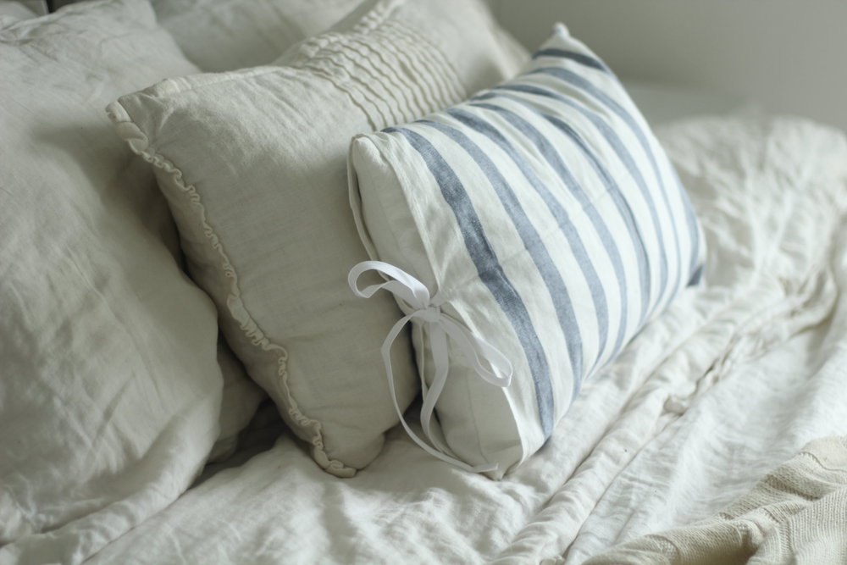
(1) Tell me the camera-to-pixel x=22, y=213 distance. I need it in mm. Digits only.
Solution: 955
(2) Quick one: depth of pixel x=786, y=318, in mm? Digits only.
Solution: 1340
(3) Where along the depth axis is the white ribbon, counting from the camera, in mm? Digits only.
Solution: 1024
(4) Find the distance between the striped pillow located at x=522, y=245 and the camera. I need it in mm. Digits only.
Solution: 1044
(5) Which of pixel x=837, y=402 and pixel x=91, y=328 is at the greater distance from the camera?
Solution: pixel x=837, y=402
